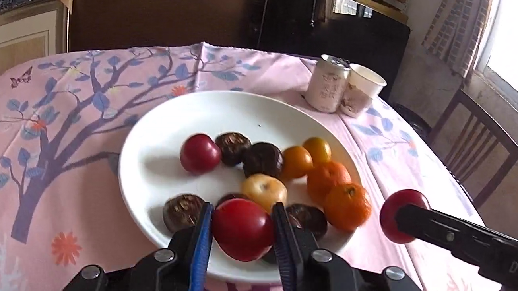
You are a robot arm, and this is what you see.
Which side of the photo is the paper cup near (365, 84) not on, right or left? left
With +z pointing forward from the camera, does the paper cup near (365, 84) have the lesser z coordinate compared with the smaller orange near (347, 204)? no
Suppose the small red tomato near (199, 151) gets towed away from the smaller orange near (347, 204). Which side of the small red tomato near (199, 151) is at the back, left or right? right
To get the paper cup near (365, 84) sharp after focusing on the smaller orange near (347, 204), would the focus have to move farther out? yes
